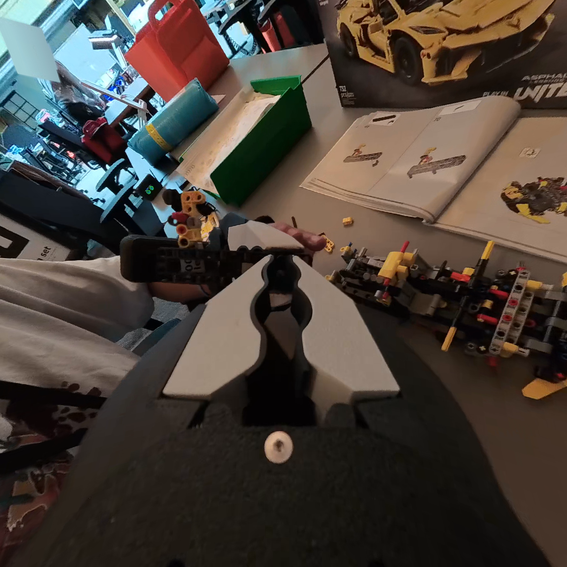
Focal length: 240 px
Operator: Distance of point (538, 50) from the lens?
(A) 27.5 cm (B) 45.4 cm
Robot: A
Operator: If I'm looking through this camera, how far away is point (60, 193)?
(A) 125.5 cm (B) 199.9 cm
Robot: A
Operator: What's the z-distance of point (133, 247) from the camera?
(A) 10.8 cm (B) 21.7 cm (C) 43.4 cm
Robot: B
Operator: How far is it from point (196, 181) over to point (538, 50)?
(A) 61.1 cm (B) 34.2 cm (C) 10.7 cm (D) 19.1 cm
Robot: A
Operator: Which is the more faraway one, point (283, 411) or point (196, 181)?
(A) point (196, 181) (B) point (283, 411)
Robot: A
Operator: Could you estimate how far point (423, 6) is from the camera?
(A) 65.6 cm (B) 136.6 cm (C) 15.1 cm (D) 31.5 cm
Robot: D
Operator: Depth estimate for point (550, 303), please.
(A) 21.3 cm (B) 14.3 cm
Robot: A
